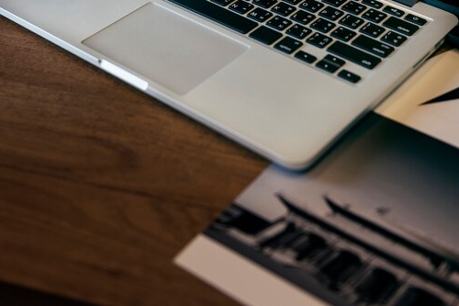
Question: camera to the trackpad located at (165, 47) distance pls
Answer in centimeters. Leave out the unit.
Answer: 77.2

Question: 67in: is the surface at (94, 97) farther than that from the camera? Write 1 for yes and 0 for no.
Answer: 0

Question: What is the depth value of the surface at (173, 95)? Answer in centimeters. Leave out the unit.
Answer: 72.7

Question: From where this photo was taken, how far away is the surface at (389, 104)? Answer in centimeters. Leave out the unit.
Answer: 75.3

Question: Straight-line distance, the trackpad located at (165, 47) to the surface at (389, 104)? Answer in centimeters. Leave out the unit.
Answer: 18.2

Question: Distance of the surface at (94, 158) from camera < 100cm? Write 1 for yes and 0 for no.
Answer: 1

